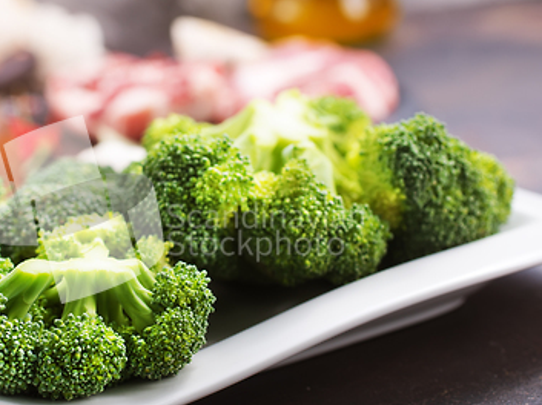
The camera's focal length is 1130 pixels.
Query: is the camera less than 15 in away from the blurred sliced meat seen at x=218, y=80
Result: Nope
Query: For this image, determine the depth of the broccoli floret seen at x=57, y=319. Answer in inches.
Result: Around 13.6 in
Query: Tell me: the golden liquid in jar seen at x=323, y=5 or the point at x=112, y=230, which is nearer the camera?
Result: The point at x=112, y=230
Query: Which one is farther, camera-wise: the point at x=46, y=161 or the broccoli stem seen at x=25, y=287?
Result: The point at x=46, y=161
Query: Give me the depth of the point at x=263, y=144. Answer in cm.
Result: Around 40.0 cm
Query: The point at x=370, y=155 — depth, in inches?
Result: Around 15.6 in
